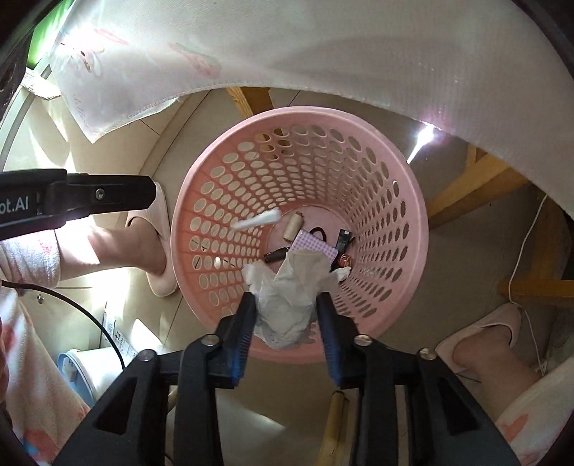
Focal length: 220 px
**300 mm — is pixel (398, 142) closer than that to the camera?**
No

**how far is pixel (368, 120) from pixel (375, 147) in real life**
Around 29.6 cm

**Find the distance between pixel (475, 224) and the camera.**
Around 33.4 cm

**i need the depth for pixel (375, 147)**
Around 18.8 cm

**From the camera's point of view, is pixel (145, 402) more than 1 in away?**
Yes

